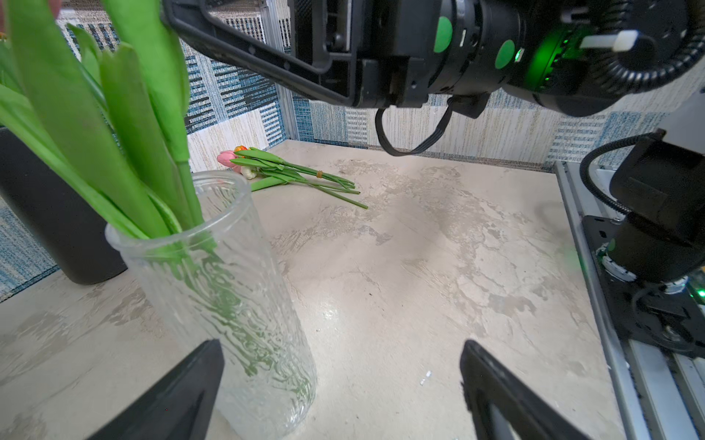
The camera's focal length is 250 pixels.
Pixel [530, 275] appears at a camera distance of 31.2 cm.
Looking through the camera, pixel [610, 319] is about 26.0 cm away.
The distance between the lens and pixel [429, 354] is 25.0 cm.
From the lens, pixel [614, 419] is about 19.9 cm away.
